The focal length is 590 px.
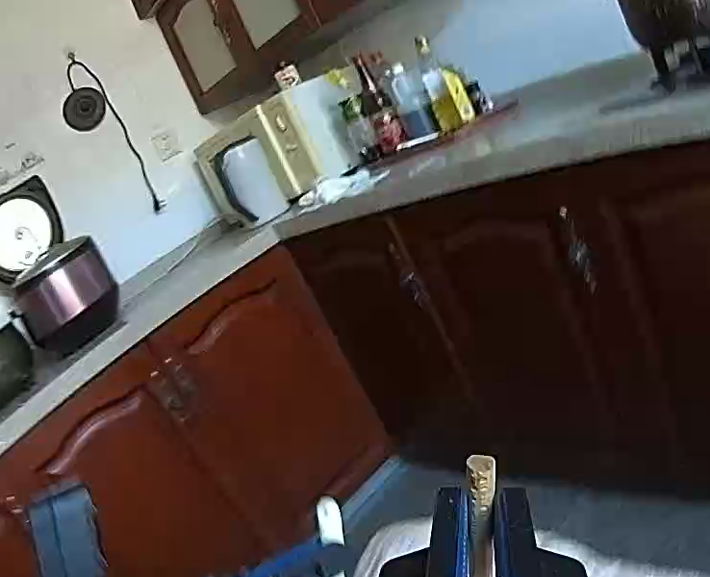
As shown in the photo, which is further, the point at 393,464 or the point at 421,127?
the point at 393,464

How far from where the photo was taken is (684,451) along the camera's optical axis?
0.945 m

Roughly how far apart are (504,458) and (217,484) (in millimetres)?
671

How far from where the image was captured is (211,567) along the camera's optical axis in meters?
1.244

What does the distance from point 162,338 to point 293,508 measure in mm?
535

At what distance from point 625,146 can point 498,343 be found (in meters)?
0.506

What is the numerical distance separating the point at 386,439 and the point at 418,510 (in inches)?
9.35

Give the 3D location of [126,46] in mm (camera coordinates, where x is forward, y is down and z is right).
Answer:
(1768, -808, -784)

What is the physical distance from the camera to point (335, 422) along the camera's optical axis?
150.4cm

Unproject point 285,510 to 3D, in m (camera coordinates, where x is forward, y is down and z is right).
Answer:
(1.389, 0.537, -0.185)

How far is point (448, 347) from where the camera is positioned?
1.242 meters

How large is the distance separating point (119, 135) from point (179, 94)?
25.9cm

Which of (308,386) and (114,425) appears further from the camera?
(308,386)

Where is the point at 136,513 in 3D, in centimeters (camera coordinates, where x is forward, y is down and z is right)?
(116.2, 46.2, -49.1)

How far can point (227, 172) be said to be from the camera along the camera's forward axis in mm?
1474

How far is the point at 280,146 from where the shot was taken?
1.550m

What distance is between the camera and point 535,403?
1.148 meters

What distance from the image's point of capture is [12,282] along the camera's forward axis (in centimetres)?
139.7

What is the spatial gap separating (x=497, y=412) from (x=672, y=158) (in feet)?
2.311

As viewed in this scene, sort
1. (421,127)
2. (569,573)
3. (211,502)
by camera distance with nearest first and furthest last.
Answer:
(569,573), (211,502), (421,127)

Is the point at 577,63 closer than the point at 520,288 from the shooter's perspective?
No

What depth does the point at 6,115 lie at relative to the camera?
4.982 ft

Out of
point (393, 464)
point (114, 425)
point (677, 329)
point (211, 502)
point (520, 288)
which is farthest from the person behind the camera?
point (393, 464)
